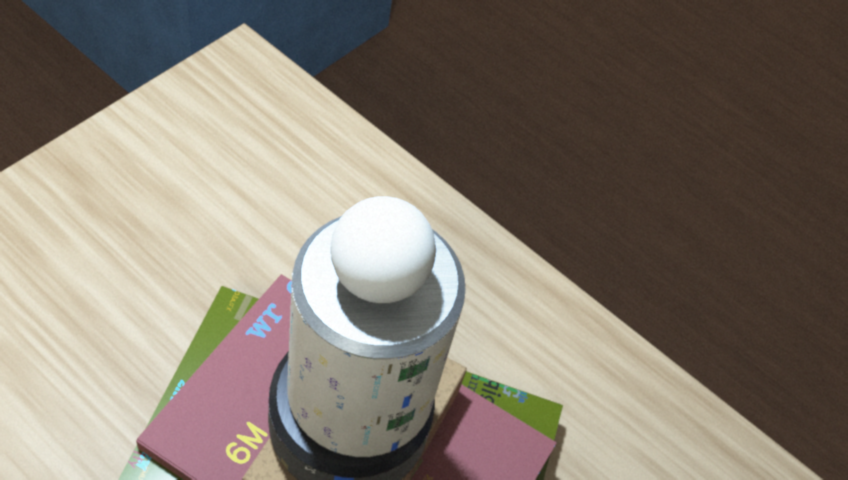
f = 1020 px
Depth-wise, which is further back, the ball @ 383,250 or the point at 510,417?
[A] the ball @ 383,250 [B] the point at 510,417
Answer: [B]
whether the can @ 367,352 is farther from the viewer than the point at 205,474
[A] Yes [B] No
Answer: [B]
Which would the camera see as farther away: the point at 6,1 or the point at 478,477?
[A] the point at 478,477 [B] the point at 6,1
Answer: [B]
Camera-to-point at 606,134 range?
[A] 205.8cm [B] 104.2cm [C] 52.8cm
Answer: [A]
please estimate depth for the point at 299,241
[A] 14.7cm [B] 31.9cm [C] 149.2cm [D] 68.9cm
Answer: [D]
Report the depth value at the point at 325,267.
[A] 93.3cm [B] 438.7cm [C] 43.0cm [D] 202.3cm
Answer: [C]
